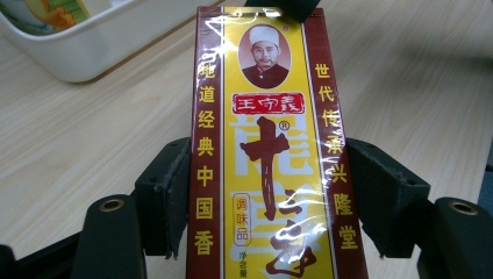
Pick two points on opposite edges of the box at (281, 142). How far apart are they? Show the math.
True span ≈ 5.1 cm
Edge pixels: (192, 142), (344, 142)
Span in pixels = 344 − 192 = 152 px
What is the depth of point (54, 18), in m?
0.167
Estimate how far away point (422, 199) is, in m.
0.064
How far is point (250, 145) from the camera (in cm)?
8.2
